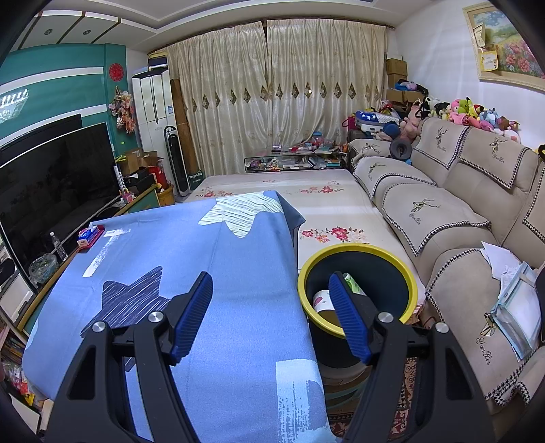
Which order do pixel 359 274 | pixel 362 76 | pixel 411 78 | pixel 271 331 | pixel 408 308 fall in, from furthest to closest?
pixel 362 76, pixel 411 78, pixel 359 274, pixel 408 308, pixel 271 331

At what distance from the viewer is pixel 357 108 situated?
7.665ft

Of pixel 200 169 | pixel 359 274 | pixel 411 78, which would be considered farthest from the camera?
pixel 200 169

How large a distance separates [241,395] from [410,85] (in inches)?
107.81

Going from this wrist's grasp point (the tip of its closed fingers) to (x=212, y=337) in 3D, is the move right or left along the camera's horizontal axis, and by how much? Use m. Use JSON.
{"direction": "left", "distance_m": 0.078}

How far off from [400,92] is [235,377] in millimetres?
2674

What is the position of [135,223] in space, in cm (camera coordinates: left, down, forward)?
(39.6, -0.1, 52.4)

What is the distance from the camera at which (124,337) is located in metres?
0.062

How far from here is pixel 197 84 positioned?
2.315 metres

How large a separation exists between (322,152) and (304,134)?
0.463 m

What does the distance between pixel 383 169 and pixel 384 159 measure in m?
0.237

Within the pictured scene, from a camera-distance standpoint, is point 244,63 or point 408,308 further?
point 244,63

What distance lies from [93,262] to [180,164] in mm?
2273

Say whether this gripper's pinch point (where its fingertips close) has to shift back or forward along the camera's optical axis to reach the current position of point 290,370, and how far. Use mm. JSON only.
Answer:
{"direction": "forward", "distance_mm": 67}

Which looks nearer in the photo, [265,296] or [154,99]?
[265,296]

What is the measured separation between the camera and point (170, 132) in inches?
83.87

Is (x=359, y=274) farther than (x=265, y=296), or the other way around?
(x=359, y=274)

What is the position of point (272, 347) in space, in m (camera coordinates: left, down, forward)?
(-0.003, 0.152, 0.227)

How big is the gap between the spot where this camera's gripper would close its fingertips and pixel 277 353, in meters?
0.150

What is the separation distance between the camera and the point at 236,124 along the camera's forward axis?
8.640 feet

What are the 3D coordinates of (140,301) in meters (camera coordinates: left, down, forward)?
(0.221, 0.133, 0.291)

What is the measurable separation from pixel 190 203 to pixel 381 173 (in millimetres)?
1417

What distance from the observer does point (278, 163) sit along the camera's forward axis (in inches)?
100.75

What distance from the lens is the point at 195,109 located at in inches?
98.63

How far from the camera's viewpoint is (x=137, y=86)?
5.865 ft

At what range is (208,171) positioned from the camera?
9.771ft

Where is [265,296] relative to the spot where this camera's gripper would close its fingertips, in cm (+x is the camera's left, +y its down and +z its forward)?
(0.8, 7.2, 16.8)
